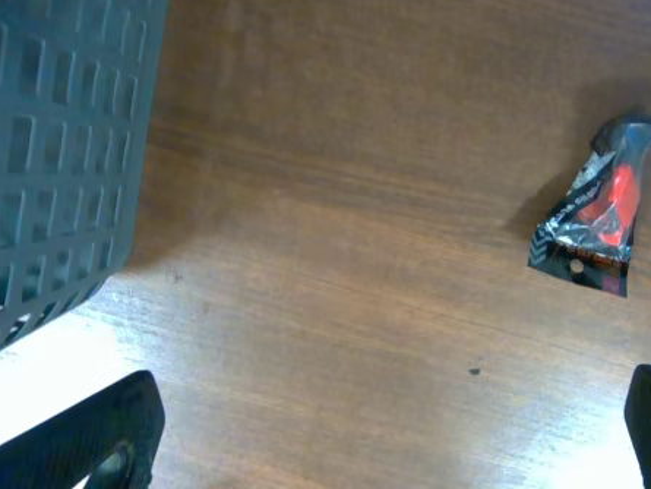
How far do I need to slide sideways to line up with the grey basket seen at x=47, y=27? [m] 0.167 left
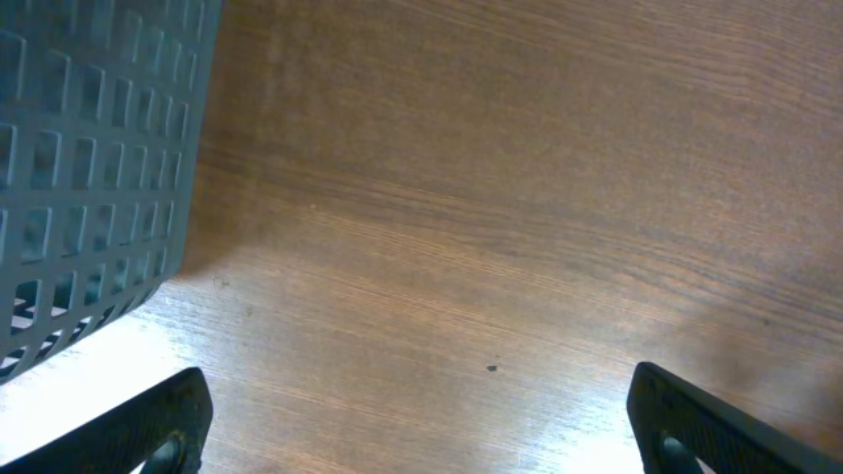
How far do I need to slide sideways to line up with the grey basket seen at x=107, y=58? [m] 0.167 left
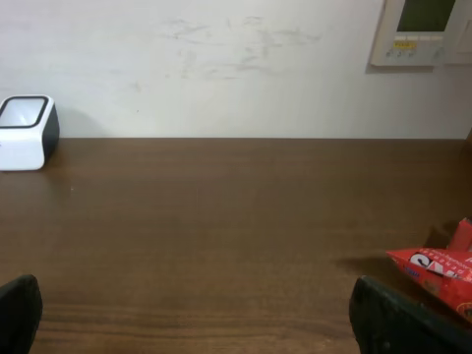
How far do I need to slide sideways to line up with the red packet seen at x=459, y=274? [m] 0.226 right
